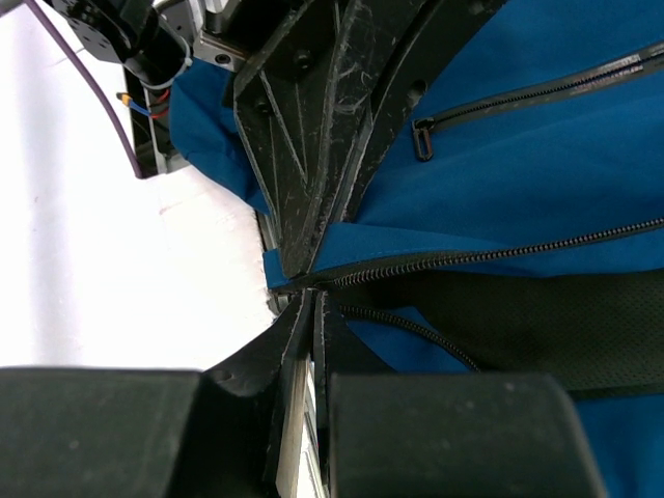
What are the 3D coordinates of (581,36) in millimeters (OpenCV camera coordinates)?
(136, -119, 219)

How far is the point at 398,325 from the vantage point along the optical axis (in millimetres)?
226

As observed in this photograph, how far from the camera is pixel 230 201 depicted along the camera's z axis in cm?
39.1

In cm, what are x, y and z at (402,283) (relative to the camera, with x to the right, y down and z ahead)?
(4.2, 1.7, 24.5)

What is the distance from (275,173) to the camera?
0.541 feet

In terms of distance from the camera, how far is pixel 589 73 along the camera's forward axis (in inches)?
8.43

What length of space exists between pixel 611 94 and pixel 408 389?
0.797 ft

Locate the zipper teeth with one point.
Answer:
[498,254]

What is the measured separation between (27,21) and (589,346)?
2.505 ft

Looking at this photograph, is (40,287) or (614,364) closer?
(614,364)

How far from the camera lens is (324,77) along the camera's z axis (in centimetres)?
14.3

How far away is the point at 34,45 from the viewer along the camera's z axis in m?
0.55

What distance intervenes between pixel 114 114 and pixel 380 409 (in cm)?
45.2

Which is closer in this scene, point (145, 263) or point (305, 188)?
point (305, 188)

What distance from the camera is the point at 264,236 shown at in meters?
0.37

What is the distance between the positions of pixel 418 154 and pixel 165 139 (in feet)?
1.01

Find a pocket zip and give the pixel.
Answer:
(519, 99)

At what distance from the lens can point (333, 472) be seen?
0.03 metres

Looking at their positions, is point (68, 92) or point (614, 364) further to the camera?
point (68, 92)
